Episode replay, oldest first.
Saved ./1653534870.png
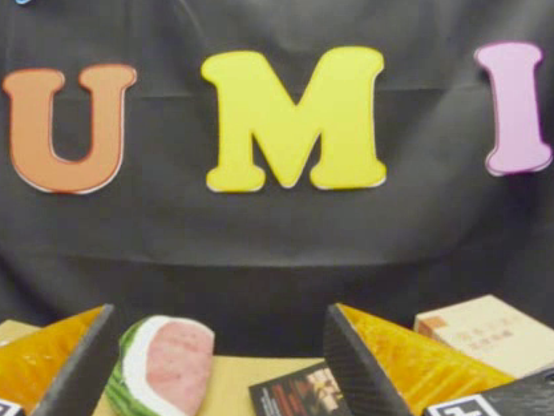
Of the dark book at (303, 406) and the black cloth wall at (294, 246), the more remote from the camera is the black cloth wall.
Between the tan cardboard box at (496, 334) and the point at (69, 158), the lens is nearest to the tan cardboard box at (496, 334).
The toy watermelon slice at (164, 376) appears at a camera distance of 55.8 centimeters.
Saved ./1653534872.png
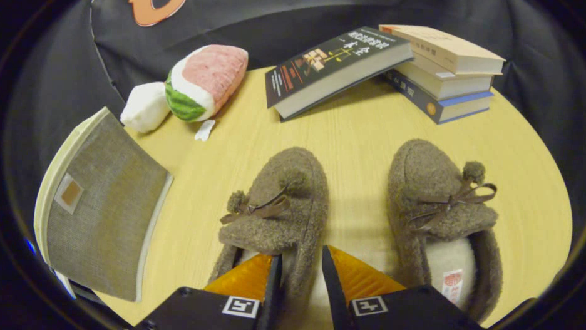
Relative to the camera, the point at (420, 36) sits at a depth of 24.2 centimeters.
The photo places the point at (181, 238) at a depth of 21.7 centimeters.
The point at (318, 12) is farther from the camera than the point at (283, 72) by 6.5 centimeters.
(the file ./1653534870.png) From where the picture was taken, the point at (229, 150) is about 81.7 centimeters away.
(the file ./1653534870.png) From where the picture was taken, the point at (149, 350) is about 59.2 centimeters away.
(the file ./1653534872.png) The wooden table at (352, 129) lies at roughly 29.3 centimeters from the camera.
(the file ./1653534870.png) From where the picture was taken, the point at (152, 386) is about 53.3 centimeters away.
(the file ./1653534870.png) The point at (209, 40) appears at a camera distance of 77.3 centimeters.
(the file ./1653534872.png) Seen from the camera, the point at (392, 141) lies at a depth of 26.0 centimeters.
